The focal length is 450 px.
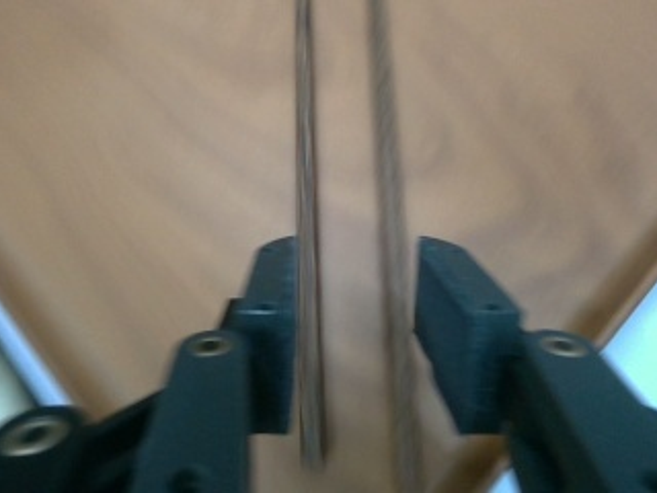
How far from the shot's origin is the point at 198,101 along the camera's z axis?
172 millimetres

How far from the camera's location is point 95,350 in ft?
0.461

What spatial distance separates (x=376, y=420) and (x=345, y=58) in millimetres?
132

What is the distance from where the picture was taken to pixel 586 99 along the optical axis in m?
0.160

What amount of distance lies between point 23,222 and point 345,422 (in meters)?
0.134

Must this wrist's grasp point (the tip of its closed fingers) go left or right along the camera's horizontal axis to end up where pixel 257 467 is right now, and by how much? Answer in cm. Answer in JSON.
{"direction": "left", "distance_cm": 2.6}

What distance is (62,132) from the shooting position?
0.562 ft

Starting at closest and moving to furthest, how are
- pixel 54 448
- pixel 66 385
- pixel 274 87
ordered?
pixel 54 448
pixel 66 385
pixel 274 87

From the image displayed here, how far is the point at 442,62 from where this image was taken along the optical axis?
17.1cm

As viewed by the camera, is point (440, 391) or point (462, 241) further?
point (462, 241)

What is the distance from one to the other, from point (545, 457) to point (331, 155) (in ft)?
0.390

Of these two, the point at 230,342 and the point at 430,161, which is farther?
the point at 430,161

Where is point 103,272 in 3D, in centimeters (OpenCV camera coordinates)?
(-7.7, 0.9, 15.0)

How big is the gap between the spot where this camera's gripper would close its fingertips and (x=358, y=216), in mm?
41

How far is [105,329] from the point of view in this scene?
0.143m

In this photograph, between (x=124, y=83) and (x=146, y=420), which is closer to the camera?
(x=146, y=420)

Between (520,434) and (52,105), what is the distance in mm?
197

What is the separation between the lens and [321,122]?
0.164m

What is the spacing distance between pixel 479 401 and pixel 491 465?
0.053 meters

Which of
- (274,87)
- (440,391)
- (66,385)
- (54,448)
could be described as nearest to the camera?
(54,448)

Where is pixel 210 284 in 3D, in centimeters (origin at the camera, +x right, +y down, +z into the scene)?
(-3.9, 1.2, 14.5)

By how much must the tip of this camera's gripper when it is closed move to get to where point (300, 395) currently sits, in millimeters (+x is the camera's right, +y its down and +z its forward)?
(-15, 38, 19)

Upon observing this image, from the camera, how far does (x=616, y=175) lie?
0.149 meters

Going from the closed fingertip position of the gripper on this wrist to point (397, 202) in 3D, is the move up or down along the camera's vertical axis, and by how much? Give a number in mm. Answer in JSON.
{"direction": "up", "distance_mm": 21}

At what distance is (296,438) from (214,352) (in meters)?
0.072

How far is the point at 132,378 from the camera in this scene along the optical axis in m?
0.137

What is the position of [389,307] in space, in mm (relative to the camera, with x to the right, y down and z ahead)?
(19, 19, 139)
